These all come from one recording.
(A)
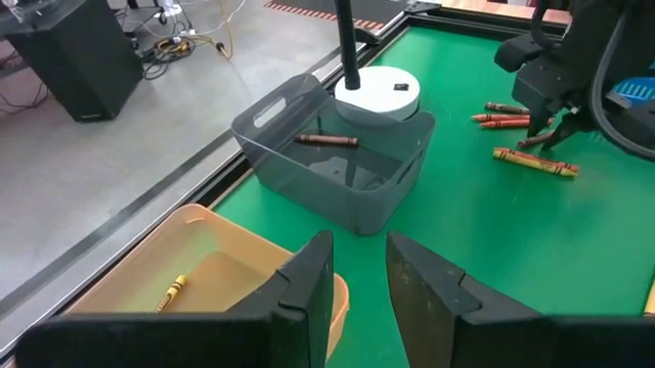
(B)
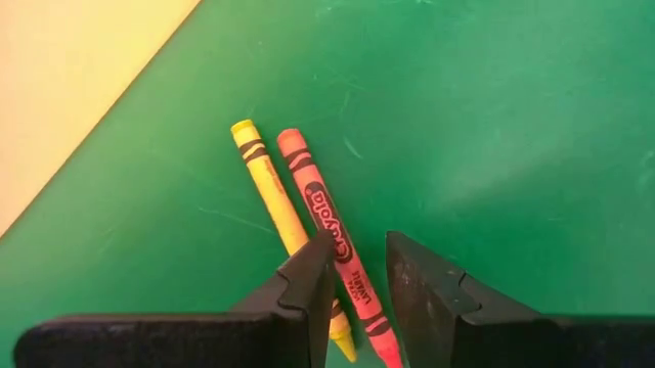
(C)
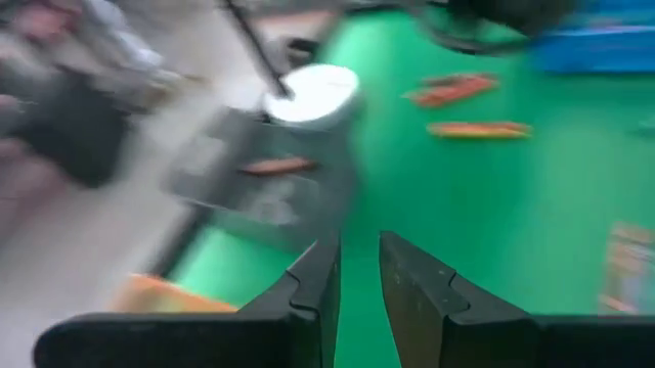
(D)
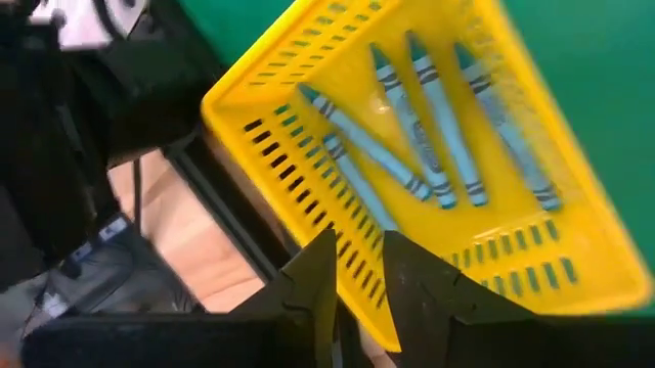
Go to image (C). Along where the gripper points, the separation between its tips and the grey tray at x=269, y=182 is thirty-one centimetres.
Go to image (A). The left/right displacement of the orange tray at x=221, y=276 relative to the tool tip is twelve centimetres left.
